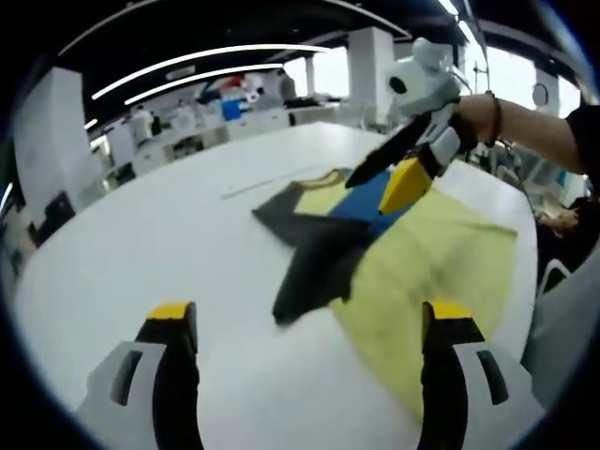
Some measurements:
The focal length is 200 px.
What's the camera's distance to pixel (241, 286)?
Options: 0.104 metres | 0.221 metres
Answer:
0.221 metres
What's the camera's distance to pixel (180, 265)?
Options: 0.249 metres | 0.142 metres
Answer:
0.249 metres
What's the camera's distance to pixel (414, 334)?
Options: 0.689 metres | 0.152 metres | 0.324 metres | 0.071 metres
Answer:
0.152 metres
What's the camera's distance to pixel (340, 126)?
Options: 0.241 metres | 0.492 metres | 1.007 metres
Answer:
1.007 metres
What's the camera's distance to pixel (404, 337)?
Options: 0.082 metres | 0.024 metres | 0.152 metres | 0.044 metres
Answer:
0.152 metres
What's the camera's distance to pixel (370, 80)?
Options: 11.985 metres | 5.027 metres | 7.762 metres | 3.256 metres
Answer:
3.256 metres
